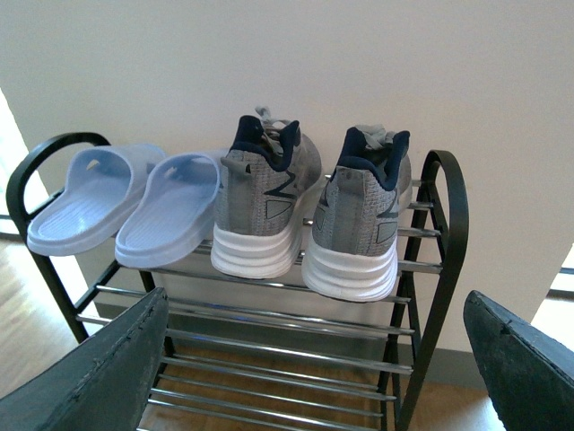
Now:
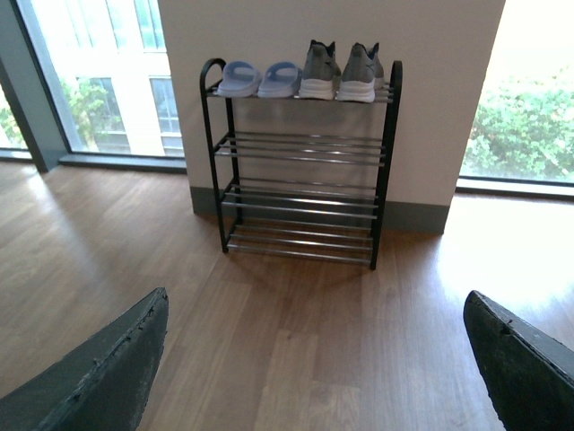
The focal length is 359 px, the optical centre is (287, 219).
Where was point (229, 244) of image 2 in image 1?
hidden
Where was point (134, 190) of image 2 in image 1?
hidden
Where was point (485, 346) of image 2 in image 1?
on the gripper
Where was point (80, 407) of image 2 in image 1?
on the gripper
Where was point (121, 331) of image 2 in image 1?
on the gripper
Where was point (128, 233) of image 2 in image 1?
hidden
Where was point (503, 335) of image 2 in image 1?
on the gripper
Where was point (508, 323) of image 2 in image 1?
on the gripper
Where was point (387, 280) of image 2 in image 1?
hidden
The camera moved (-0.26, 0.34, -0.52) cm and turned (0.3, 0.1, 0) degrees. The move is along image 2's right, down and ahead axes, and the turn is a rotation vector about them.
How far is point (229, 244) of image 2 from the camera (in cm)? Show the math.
Match in image 1: hidden, so can't triangulate
Depth ~ 119.3 cm
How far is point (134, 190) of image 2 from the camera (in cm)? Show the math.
Match in image 1: hidden, so can't triangulate
Depth ~ 153.6 cm
